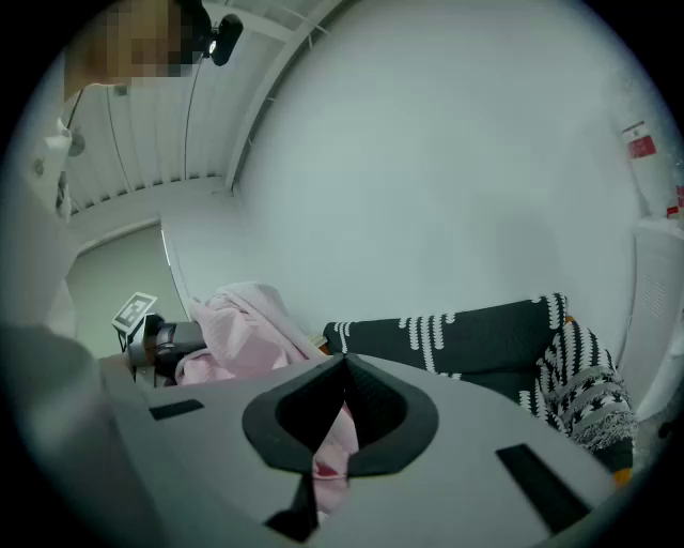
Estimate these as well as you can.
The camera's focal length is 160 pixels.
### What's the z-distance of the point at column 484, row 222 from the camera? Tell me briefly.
Close to 50.8 cm.

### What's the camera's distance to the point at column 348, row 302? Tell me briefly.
That's 112.6 cm.

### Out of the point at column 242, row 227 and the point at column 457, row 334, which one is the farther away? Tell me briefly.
It's the point at column 242, row 227.

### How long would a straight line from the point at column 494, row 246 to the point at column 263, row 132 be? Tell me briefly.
I get 206.4 cm.

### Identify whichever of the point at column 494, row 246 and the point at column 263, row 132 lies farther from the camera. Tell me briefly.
My answer is the point at column 263, row 132.

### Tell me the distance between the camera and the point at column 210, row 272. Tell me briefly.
Estimated at 145.7 cm.

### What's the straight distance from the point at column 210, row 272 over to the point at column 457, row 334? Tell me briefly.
Looks like 216.4 cm.

